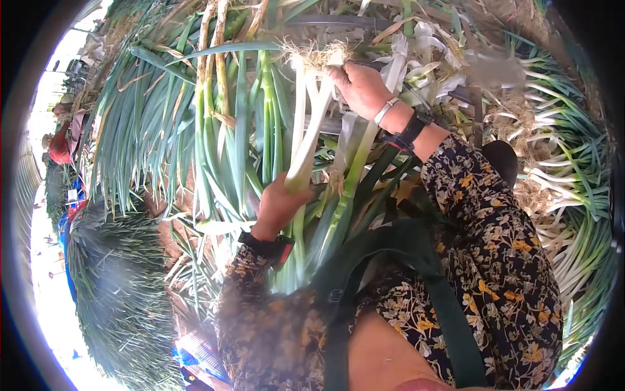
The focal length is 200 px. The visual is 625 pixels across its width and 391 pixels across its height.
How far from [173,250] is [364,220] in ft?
3.963

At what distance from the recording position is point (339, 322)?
0.642ft

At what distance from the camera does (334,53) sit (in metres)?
0.256

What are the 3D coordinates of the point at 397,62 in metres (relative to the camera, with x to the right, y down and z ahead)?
(0.190, -0.339, 0.376)

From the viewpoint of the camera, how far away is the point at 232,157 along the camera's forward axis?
472 millimetres

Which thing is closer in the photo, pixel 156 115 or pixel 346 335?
pixel 346 335

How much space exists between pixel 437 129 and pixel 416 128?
0.032 m

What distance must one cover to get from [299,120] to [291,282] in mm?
351

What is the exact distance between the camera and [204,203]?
1.832 feet

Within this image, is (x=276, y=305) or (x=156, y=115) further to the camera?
(x=156, y=115)

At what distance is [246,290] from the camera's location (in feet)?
0.992

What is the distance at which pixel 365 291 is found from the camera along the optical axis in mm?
244

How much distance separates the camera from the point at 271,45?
388mm

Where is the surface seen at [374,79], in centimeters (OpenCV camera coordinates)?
(7.8, -17.3, 24.1)

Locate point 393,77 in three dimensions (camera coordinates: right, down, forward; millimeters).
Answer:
(174, -292, 386)

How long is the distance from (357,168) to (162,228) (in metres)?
1.282

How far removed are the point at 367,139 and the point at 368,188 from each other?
0.116 meters

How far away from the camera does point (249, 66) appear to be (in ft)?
1.557

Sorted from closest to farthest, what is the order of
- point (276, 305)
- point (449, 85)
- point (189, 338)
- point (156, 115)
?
point (276, 305) → point (449, 85) → point (156, 115) → point (189, 338)

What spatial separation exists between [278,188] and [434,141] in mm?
277

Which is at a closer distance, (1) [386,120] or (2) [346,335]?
(2) [346,335]

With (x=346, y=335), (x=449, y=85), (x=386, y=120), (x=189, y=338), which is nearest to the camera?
(x=346, y=335)

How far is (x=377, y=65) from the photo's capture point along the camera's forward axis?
0.400 metres
